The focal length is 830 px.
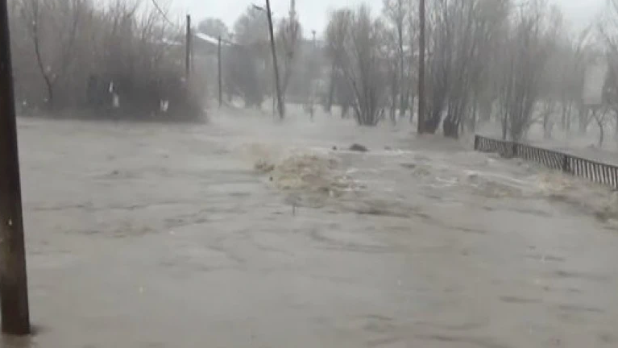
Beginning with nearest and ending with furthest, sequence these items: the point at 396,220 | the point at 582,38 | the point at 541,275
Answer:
the point at 541,275
the point at 396,220
the point at 582,38

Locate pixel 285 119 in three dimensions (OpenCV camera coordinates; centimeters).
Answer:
(-161, -376, 5713)

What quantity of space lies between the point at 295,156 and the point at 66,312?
14.2 m

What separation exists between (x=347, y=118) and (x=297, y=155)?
45.9 metres

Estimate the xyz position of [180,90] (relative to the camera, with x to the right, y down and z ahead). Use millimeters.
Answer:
(-6930, -4517, 44901)

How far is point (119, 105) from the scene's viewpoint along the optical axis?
43200 millimetres

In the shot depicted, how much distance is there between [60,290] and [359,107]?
1949 inches

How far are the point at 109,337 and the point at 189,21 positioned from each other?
50638 millimetres

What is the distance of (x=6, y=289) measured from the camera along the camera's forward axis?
5.44 metres

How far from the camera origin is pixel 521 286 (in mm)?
8426

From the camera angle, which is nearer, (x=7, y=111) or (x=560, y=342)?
(x=7, y=111)

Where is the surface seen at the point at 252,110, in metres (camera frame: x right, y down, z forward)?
(-4.94, -5.55, 72.61)

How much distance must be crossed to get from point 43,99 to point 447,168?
1033 inches

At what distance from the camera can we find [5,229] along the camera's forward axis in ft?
17.1

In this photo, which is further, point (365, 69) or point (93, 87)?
point (365, 69)

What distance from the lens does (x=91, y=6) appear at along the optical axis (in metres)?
43.6

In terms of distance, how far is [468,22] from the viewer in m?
40.9

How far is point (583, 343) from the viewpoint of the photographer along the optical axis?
6.34 meters

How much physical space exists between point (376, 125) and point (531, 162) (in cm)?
3030

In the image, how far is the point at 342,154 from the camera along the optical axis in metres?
23.5

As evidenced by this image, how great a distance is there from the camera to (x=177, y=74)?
44718 mm

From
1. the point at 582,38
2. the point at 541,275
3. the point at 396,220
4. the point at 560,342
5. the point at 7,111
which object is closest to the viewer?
the point at 7,111

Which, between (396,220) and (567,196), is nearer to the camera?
(396,220)
